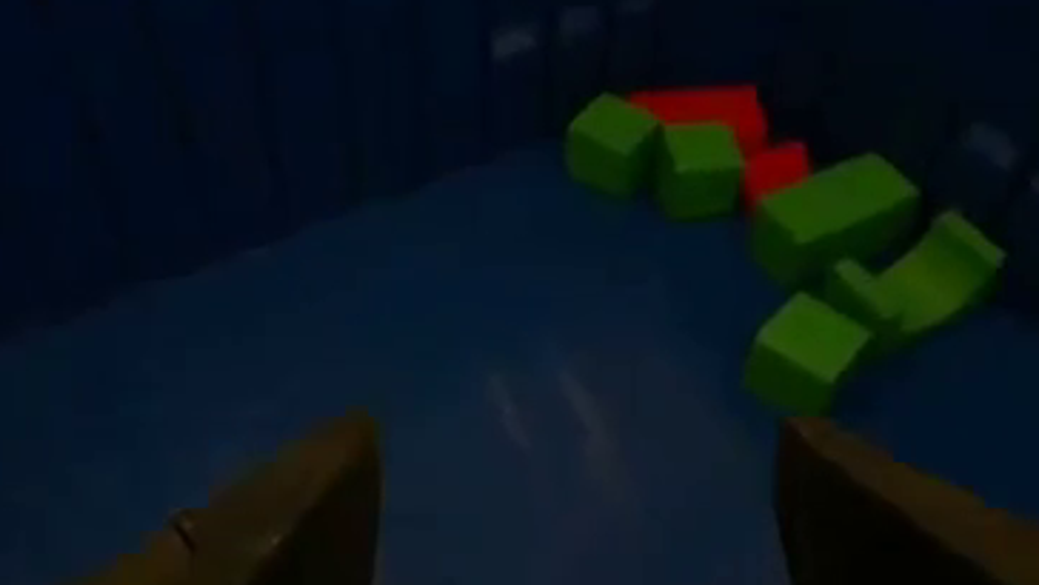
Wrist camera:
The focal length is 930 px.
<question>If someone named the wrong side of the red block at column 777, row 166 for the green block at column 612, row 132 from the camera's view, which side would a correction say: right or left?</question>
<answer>left</answer>
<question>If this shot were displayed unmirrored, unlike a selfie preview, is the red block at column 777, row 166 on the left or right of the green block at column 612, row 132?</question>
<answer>right</answer>
